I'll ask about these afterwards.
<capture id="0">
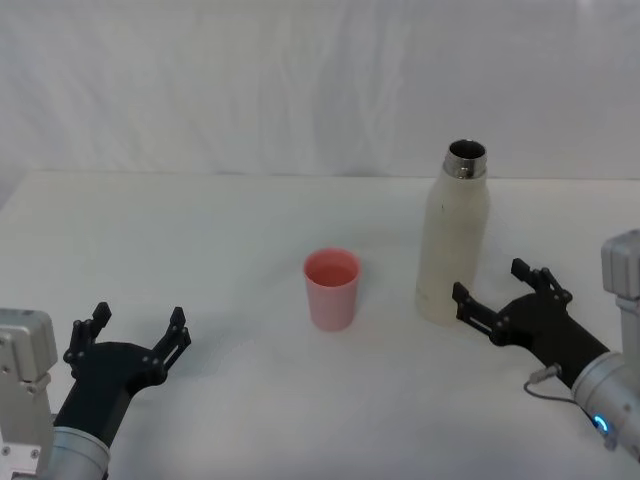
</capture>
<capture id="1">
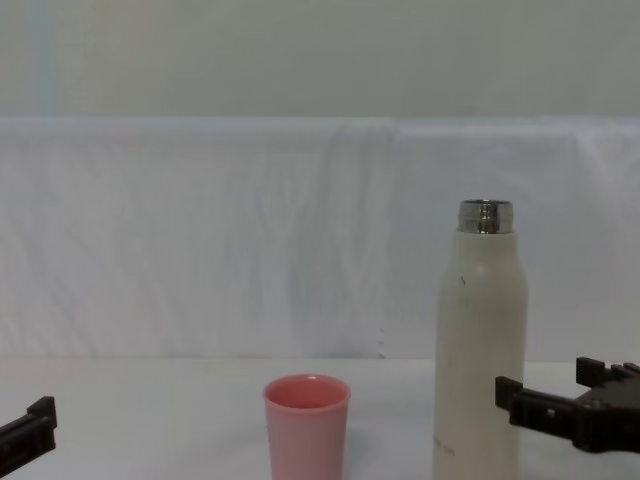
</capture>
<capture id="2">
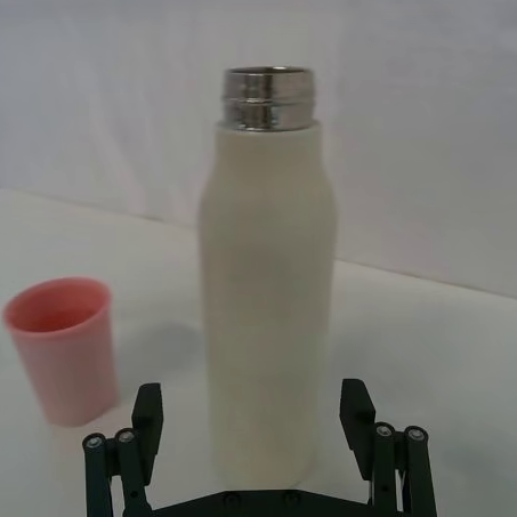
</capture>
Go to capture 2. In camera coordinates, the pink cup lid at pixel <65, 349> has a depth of 10.6 in.
